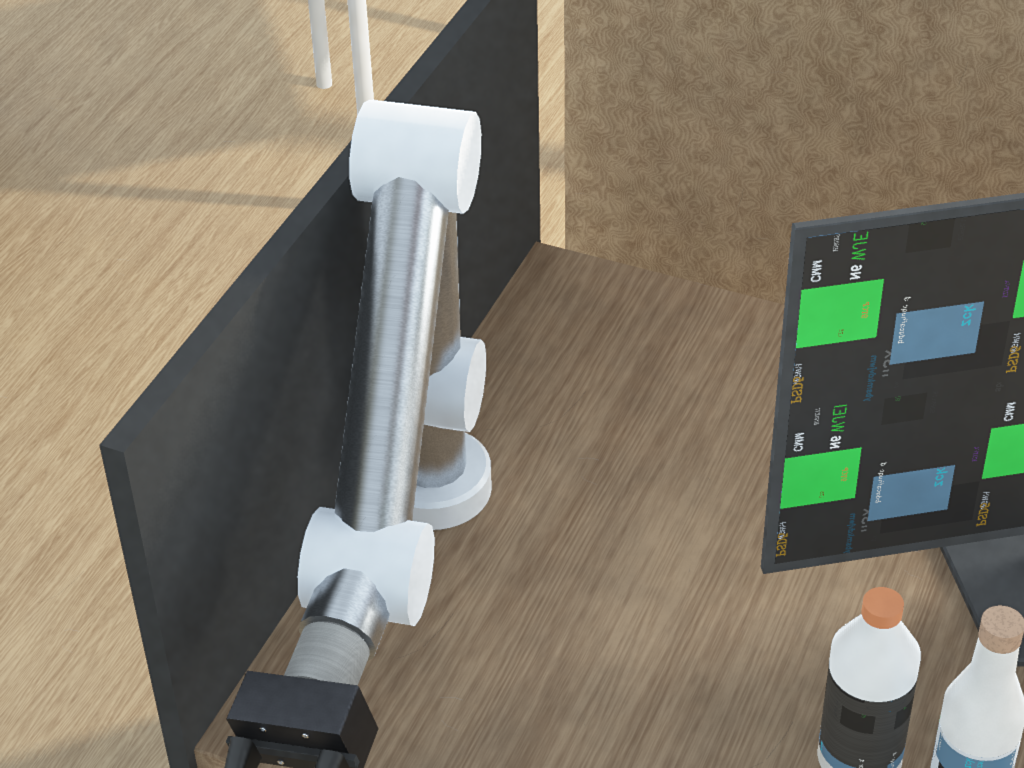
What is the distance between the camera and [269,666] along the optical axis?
5.635 feet

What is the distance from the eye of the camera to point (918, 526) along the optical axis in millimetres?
1679

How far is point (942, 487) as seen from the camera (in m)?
1.652

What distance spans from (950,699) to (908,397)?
0.773 ft

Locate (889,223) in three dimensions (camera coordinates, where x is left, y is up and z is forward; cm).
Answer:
(-26.8, 11.4, 145.3)

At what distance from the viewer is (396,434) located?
1.571 m

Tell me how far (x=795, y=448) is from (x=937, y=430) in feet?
0.379

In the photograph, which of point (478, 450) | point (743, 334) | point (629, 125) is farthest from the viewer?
point (629, 125)

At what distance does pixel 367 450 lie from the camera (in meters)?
1.567

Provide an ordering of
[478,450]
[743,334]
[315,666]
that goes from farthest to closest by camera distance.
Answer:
[743,334], [478,450], [315,666]

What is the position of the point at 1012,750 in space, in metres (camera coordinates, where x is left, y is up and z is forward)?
(-0.367, -0.269, 1.498)

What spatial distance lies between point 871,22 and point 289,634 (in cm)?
79.9

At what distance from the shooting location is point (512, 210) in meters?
2.037

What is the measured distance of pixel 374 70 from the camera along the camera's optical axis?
12.035ft

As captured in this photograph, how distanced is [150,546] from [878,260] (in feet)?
1.862

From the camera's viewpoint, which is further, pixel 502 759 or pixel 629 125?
pixel 629 125

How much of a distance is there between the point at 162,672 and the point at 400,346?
0.312 meters

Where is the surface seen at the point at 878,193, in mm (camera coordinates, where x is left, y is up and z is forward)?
(-372, 193, 2073)

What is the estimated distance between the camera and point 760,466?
1881 mm

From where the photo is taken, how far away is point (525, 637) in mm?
1735

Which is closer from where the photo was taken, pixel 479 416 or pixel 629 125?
pixel 479 416

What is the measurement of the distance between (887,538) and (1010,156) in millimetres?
490
